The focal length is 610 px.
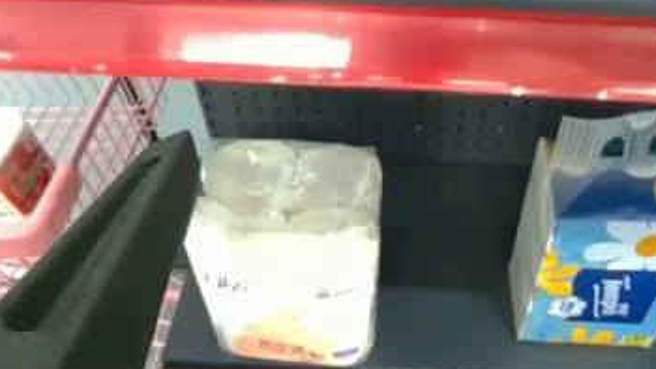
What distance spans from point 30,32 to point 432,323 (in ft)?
1.552

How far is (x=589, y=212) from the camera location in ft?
1.551

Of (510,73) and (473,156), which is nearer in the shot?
(510,73)

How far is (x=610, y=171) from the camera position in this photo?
1.606ft

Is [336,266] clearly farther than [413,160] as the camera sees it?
No

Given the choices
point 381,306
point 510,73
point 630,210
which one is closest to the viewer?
point 510,73

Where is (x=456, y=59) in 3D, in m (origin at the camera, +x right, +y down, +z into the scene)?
(0.062, -0.060, 0.292)

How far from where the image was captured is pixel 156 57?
1.030 feet

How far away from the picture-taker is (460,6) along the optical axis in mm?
290

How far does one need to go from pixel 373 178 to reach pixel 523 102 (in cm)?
25.2

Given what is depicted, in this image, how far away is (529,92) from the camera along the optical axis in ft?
0.960

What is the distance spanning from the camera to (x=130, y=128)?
0.671 metres

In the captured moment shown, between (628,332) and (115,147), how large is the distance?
1.776ft

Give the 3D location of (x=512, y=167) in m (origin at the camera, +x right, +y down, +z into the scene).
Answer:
(0.238, -0.021, 0.777)

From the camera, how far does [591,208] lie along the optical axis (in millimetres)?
475

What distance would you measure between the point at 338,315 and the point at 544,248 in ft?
0.628

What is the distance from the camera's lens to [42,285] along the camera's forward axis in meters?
0.091

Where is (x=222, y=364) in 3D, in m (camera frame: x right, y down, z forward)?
(-0.104, 0.180, 0.630)

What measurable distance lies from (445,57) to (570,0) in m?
0.065

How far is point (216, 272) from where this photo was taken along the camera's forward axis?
54.1cm

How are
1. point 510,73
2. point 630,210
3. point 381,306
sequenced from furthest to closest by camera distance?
point 381,306 → point 630,210 → point 510,73

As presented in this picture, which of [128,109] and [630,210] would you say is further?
[128,109]

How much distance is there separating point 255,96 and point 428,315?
1.098ft
